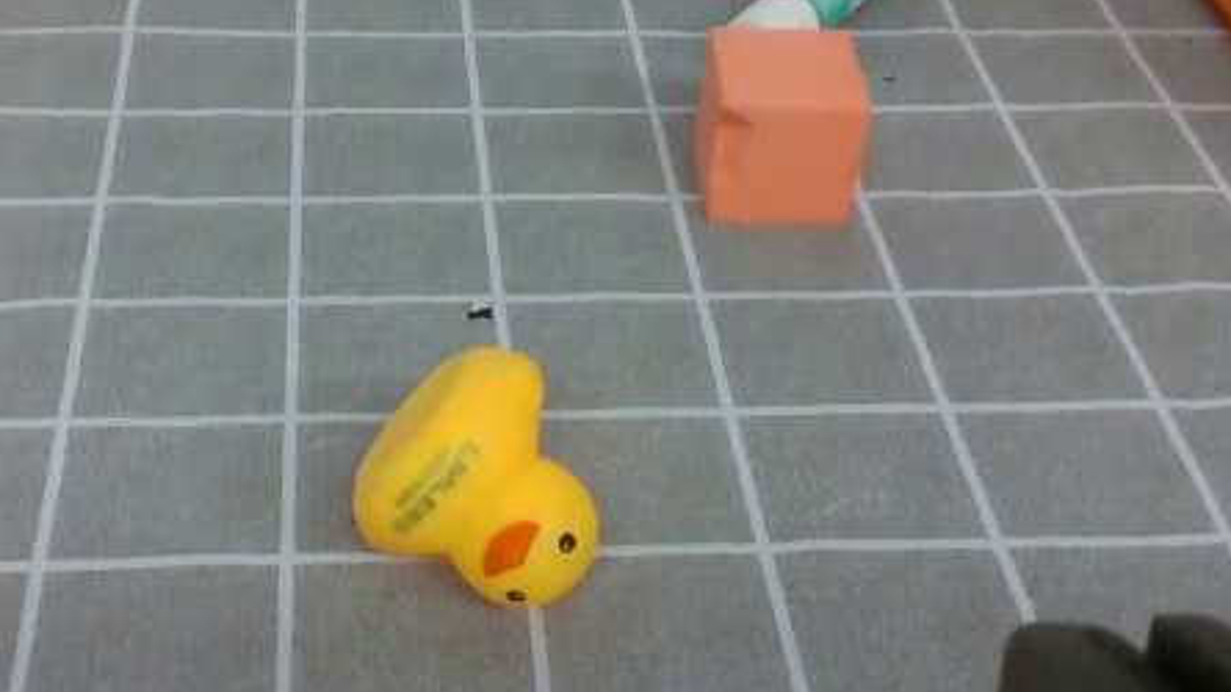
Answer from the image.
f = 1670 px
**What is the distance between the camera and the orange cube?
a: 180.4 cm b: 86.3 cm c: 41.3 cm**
c

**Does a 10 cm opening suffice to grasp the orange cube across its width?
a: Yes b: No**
a

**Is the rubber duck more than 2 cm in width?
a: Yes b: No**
a

